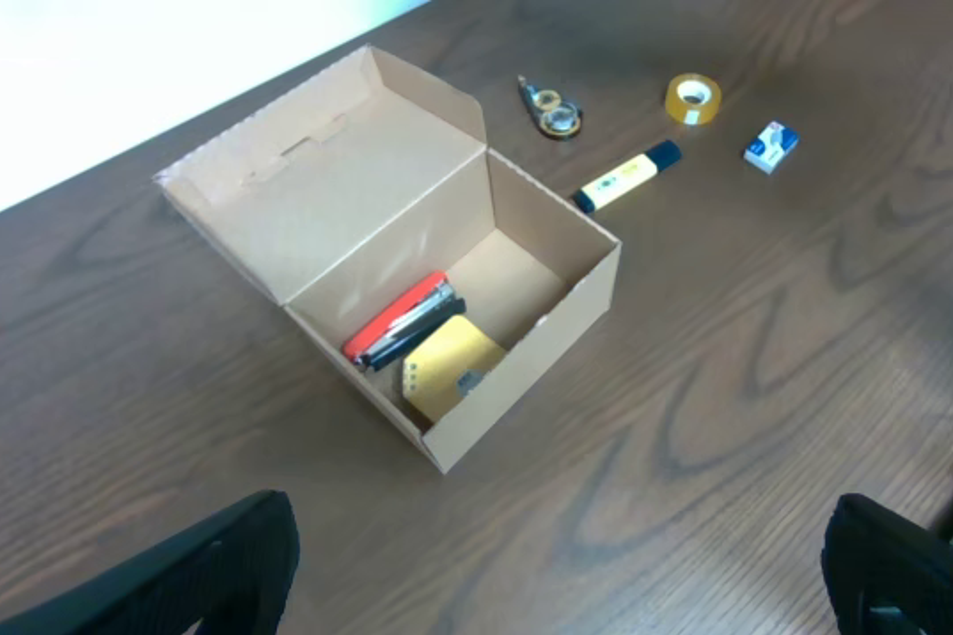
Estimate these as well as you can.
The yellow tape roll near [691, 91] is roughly five centimetres across.
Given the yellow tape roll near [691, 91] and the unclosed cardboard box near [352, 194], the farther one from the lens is the yellow tape roll.
